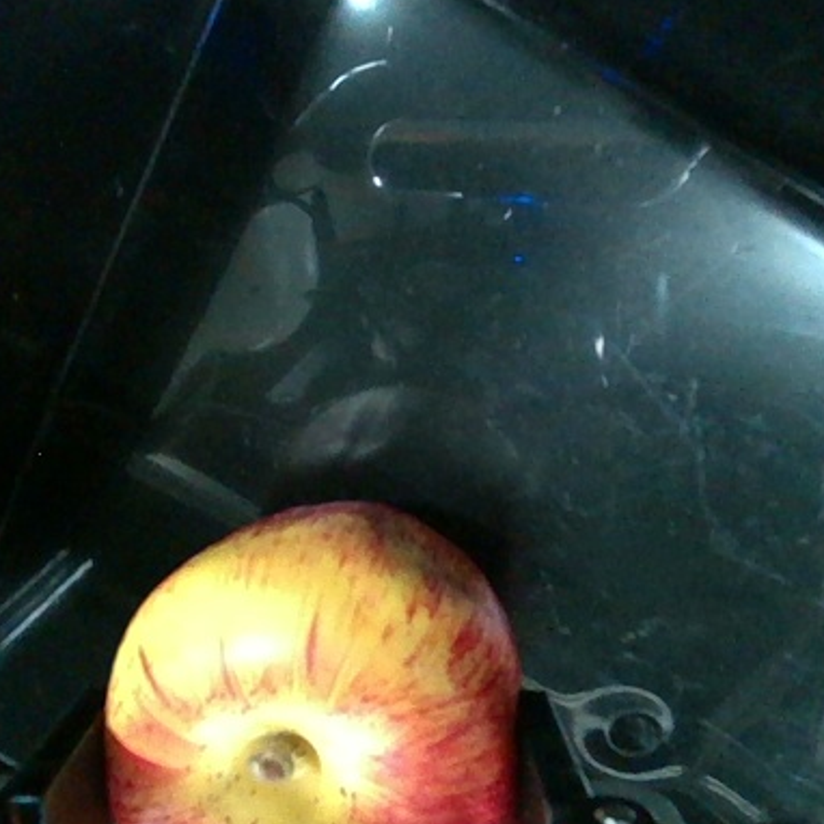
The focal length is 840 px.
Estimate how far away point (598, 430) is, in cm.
16.3
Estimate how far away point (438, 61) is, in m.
0.149
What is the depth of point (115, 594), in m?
0.200
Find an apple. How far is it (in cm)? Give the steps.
Position in the image: (313, 689)
Opposite edges: (106, 724), (512, 724)
Size in pixels = 512 - 106 = 406 px
Real size ~ 6.3 cm
Distance = focal length * real size / size in pixels = 840 * 6.3 / 406 = 13.0 cm
